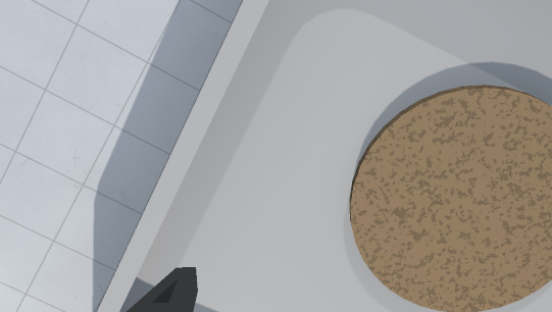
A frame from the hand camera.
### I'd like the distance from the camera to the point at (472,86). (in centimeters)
22.1

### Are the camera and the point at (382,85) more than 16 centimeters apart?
yes

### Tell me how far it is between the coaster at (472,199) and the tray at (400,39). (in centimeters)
6.3

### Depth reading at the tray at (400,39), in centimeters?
21.6

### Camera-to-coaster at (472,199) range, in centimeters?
23.2

